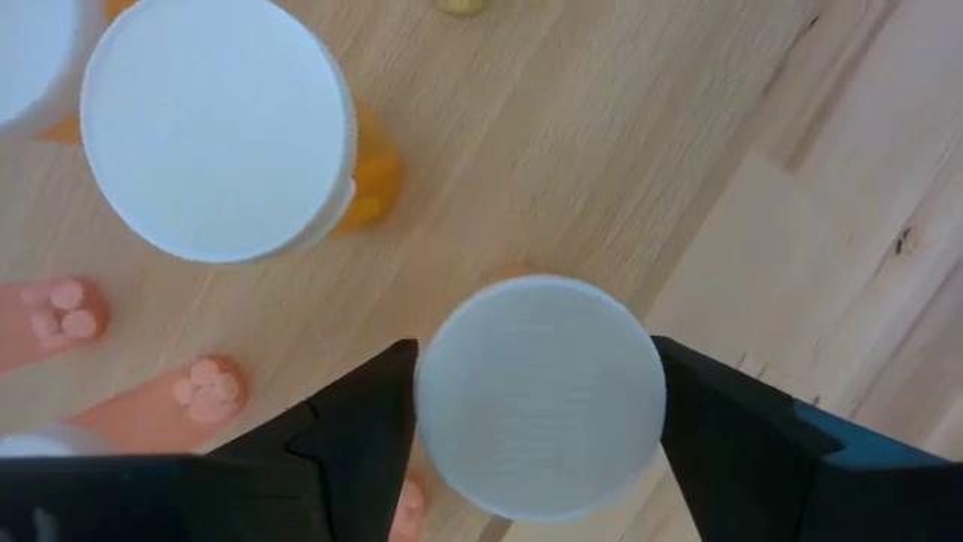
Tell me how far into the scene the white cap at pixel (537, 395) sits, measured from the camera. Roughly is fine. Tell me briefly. 9 centimeters from the camera.
